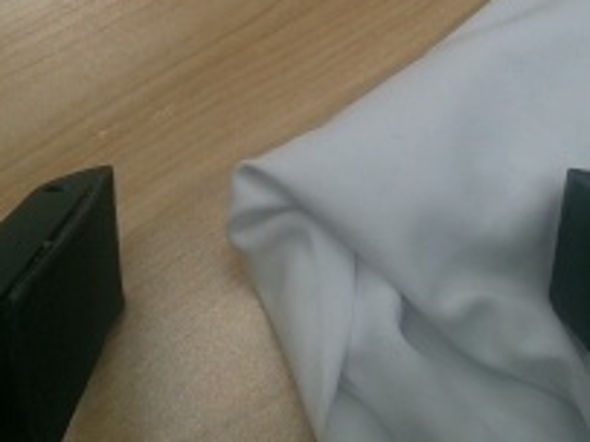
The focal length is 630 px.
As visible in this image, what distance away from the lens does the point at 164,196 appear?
0.371 ft

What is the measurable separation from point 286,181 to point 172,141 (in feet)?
0.131

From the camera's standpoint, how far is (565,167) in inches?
3.68

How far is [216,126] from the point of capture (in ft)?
0.395

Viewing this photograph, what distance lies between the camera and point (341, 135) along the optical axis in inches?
3.53

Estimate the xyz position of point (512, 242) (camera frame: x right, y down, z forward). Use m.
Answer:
(0.031, 0.003, 0.090)

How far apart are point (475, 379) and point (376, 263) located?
0.020 metres

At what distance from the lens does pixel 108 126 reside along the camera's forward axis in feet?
0.390

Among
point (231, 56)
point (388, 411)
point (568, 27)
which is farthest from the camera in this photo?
point (231, 56)

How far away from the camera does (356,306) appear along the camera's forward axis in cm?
8.5

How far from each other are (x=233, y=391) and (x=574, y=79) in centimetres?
7.3

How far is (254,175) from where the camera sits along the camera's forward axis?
0.284ft

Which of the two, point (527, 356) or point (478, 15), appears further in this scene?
point (478, 15)

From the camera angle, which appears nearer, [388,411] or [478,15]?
[388,411]

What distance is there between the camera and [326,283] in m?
0.085

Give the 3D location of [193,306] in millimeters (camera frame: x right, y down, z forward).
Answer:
(-17, 14, 105)

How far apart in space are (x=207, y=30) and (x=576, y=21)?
7.1 cm

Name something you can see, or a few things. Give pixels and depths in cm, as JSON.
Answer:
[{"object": "garment", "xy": [419, 303], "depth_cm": 8.6}]
